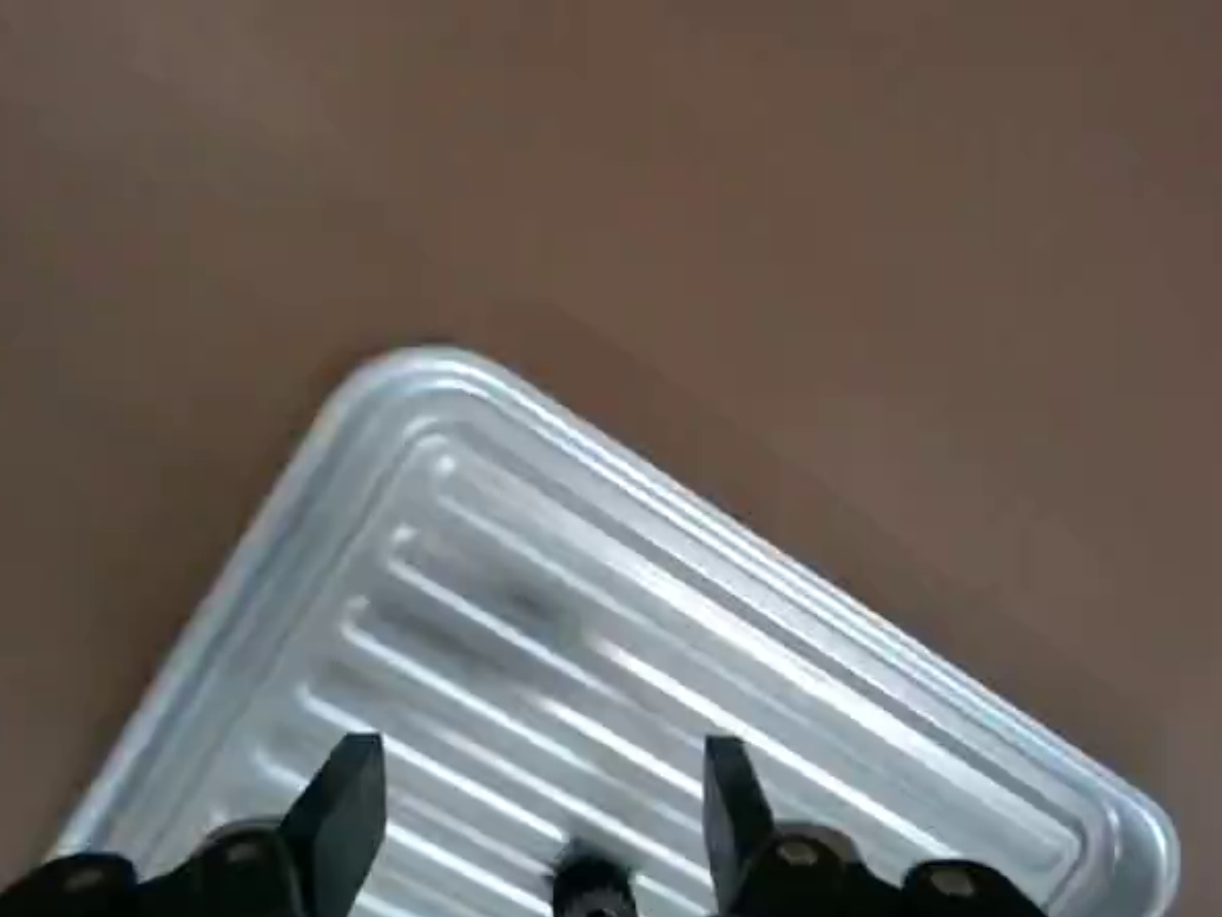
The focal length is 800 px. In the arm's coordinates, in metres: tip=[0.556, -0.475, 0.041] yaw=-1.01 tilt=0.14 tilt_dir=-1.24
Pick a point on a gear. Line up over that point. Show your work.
Gear: at (593, 903)
Going straight down, the gripper lands at: (535, 679)
Gap right in the image ≈ 0.013 m
Gap up in the image ≈ -0.055 m
Image right, in the arm's axes = (cos(yaw), sin(yaw)) = (cos(-1.01), sin(-1.01)) = (0.532, -0.847)
Image up, in the arm's axes = (-sin(yaw), cos(yaw)) = (0.847, 0.532)
Move = gap right × image right + gap up × image up = 0.013 × (0.532, -0.847) + (-0.055) × (0.847, 0.532) = (-0.040, -0.040) m
Goal = tip + move = (0.556, -0.475) + (-0.040, -0.040) = (0.516, -0.515) m
Distance to move = √((-0.040)² + (-0.040)²) = 0.057 m
Already lined up (within 0.02 m)? 0.057 ≥ 0.02, so no
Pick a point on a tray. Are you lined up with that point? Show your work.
Tray: at (469, 579)
Going straight down, the gripper lands at: (535, 679)
Gap right in the image ≈ -0.016 m
Gap up in the image ≈ 0.027 m
Image right, in the arm's axes = (cos(yaw), sin(yaw)) = (cos(-1.01), sin(-1.01)) = (0.532, -0.847)
Image up, in the arm's axes = (-sin(yaw), cos(yaw)) = (0.847, 0.532)
Move = gap right × image right + gap up × image up = -0.016 × (0.532, -0.847) + 0.027 × (0.847, 0.532) = (0.014, 0.028) m
Goal = tip + move = (0.556, -0.475) + (0.014, 0.028) = (0.570, -0.447) m
Distance to move = √(0.014² + 0.028²) = 0.031 m
Lined up (within 0.02 m)? 0.031 ≥ 0.02, so no
